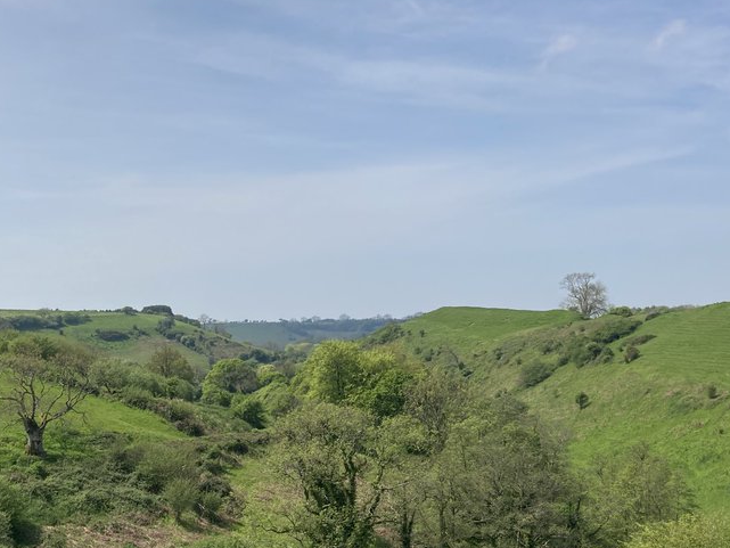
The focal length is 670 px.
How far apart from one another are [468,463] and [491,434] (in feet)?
29.5

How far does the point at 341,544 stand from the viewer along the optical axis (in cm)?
4924

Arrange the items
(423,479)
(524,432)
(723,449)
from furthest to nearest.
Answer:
(723,449)
(524,432)
(423,479)

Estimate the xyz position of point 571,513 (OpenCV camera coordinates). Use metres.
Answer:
(16.76, 19.88, 54.80)

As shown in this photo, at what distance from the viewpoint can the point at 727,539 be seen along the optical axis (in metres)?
29.7

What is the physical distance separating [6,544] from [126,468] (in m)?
25.1

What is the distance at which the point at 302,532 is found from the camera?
50379 millimetres

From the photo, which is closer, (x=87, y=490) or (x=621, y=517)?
(x=621, y=517)

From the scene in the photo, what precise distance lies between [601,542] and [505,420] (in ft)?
70.4

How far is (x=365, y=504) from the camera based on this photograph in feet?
175

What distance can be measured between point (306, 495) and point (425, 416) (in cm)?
2775

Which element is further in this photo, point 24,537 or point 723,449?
point 723,449

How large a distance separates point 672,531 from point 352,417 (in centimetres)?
2828

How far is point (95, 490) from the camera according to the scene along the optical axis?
6414cm

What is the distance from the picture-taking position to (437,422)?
77.0 m

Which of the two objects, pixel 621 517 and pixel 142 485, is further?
pixel 142 485

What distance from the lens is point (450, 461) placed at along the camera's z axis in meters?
52.7

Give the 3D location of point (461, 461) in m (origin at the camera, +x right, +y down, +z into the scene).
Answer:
(7.64, 15.33, 53.34)

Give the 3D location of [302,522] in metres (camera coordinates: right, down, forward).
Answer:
(-5.00, 19.70, 50.79)

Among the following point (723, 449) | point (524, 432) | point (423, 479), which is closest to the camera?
point (423, 479)

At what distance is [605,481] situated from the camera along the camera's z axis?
60946mm

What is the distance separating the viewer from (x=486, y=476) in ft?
165

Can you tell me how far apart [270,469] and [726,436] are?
58013mm
